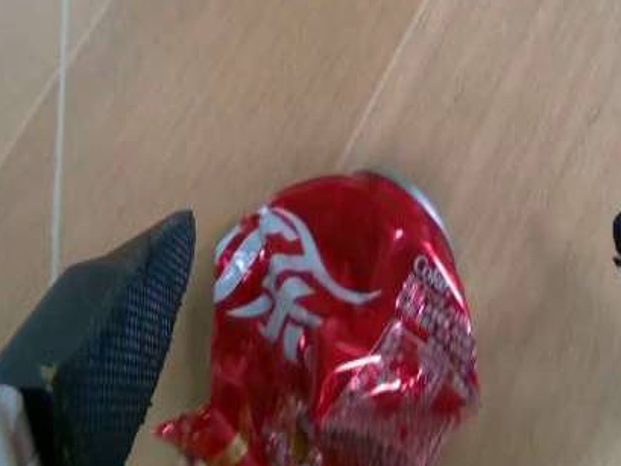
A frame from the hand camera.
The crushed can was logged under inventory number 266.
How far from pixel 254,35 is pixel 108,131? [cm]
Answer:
7.8 centimeters.
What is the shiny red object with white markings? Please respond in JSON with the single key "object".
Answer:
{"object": "crushed drink can"}
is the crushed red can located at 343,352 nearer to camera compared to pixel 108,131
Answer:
Yep.
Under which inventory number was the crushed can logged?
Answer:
Number 266
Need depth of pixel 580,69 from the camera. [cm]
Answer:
18.4 centimeters.
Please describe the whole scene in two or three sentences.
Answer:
A crumpled, shiny red item with white lettering lies on a light brown surface marked by thin pale lines. A dark gripper finger with a textured face reaches in from the left, and a small part of another dark object is visible at the right edge.
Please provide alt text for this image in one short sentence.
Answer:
A crushed red can lies on a light brown surface beside a dark gripper finger.
